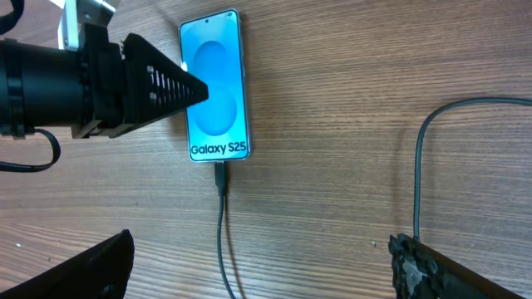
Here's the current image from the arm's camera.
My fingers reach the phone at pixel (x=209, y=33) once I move 5.5 centimetres left, 6.5 centimetres up and 22.1 centimetres forward.
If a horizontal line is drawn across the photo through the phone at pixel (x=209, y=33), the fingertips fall below it.
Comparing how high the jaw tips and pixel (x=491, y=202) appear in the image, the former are lower.
